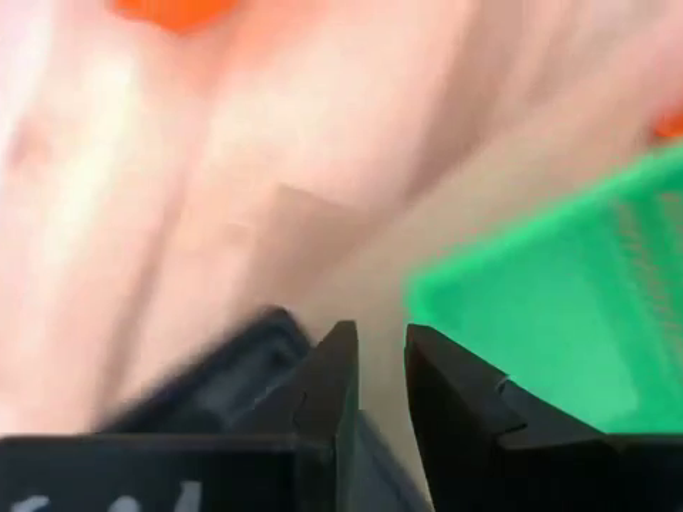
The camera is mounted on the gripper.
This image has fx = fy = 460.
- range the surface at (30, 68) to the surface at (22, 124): 3 centimetres.
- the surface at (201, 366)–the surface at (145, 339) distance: 12 centimetres.
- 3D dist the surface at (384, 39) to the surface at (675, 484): 25 centimetres.
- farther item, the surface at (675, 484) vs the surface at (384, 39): The surface at (384, 39).
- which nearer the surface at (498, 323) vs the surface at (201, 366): The surface at (201, 366).
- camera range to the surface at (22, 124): 24 centimetres.
